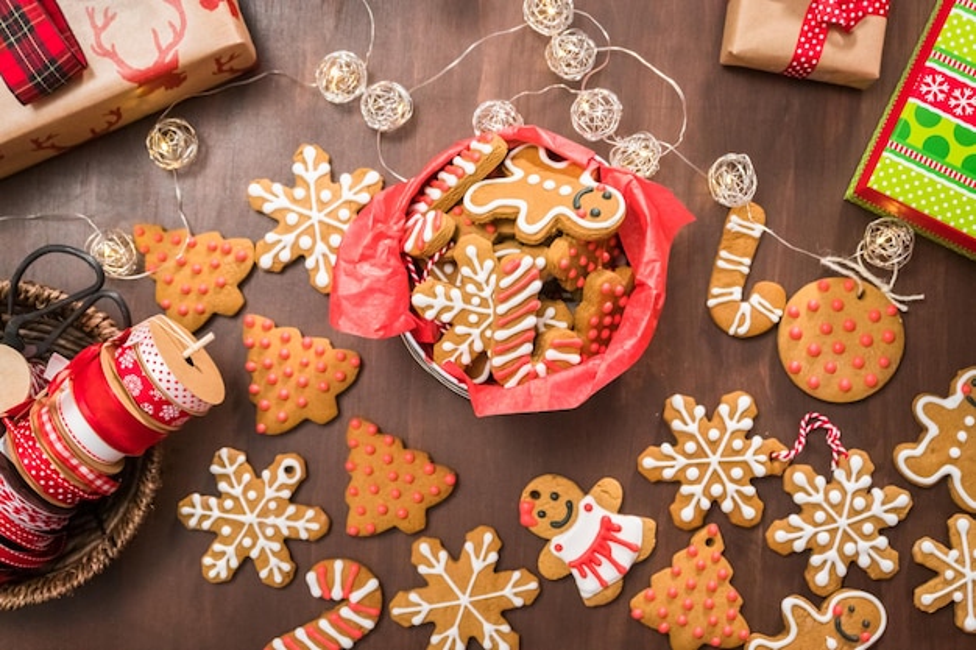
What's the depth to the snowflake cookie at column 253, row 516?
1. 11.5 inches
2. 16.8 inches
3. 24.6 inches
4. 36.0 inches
4
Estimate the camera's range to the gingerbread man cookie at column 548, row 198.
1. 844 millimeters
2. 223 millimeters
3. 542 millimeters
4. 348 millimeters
1
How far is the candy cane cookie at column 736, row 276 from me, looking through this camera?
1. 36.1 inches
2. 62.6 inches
1
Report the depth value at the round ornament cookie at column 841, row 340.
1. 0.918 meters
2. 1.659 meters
1
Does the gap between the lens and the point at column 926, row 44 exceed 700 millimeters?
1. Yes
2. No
1
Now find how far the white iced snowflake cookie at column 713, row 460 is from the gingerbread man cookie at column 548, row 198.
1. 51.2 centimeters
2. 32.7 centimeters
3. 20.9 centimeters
3
